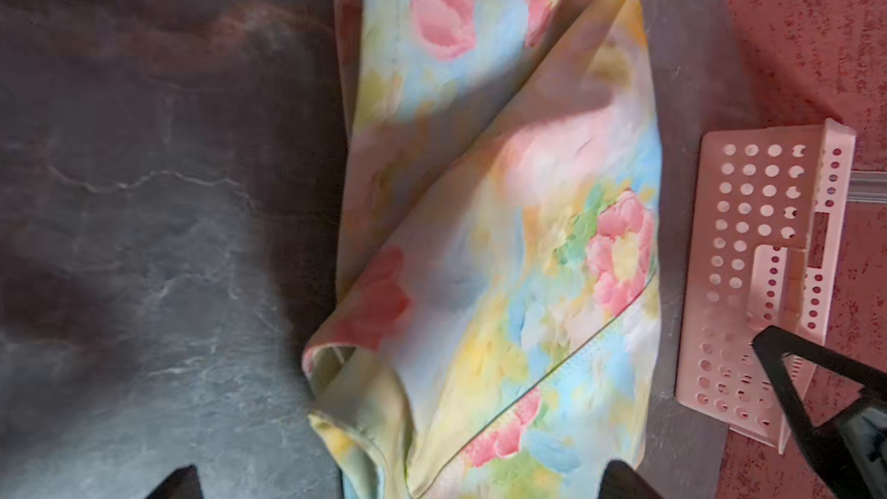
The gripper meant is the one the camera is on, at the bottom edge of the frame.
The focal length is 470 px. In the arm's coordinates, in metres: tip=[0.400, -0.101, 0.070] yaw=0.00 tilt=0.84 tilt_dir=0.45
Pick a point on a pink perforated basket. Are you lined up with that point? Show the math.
Pink perforated basket: pixel (771, 187)
Going straight down, the gripper lands at: (262, 389)
Error right in the picture ≈ 0.411 m
Error up in the picture ≈ 0.037 m
Picture right, in the arm's axes = (cos(yaw), sin(yaw)) = (cos(0.00), sin(0.00)) = (1.000, 0.000)
Picture up, in the arm's axes = (-sin(yaw), cos(yaw)) = (0.000, 1.000)
Move = error right * picture right + error up * picture up = 0.411 * (1.000, 0.000) + 0.037 * (0.000, 1.000) = (0.411, 0.037) m
New position = tip + move = (0.400, -0.101) + (0.411, 0.037) = (0.811, -0.064) m
Distance to move = sqrt(0.411^2 + 0.037^2) = 0.413 m
Lined up (within 0.02 m)? 0.413 >= 0.02, so no
